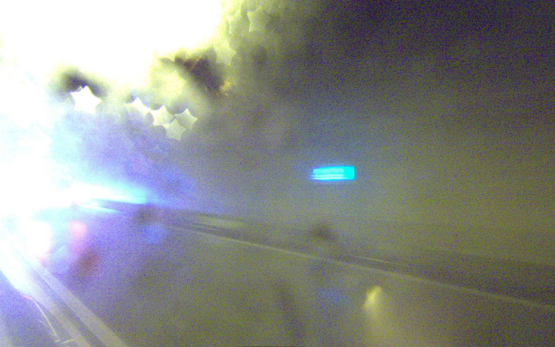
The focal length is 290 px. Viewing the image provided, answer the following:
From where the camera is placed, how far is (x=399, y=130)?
587cm

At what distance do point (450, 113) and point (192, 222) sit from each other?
8.78 meters

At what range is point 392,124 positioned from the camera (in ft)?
19.5

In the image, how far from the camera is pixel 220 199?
9.60m

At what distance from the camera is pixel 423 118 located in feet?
18.4

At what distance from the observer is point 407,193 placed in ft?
18.7

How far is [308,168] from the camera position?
7.38 meters

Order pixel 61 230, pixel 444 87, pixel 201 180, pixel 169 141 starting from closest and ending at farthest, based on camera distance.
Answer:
pixel 444 87, pixel 61 230, pixel 201 180, pixel 169 141

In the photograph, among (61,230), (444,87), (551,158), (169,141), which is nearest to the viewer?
(551,158)

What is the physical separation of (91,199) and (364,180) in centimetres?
823

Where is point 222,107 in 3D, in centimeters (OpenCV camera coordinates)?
(-164, -206, 936)

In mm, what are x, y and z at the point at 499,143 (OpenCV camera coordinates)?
(3763, -472, 4792)

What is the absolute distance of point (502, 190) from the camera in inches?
187

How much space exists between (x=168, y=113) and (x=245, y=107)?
439 cm

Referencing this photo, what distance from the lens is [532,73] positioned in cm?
449

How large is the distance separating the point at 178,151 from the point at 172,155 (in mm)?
453

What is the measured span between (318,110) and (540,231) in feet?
15.1

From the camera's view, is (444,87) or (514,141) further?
(444,87)

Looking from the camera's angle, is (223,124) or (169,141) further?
(169,141)

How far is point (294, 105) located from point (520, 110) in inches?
179

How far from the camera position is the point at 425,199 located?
18.1 ft

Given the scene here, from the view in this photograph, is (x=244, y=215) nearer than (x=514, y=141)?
No

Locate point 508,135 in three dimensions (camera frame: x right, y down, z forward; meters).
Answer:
(3.87, -0.59, 4.74)
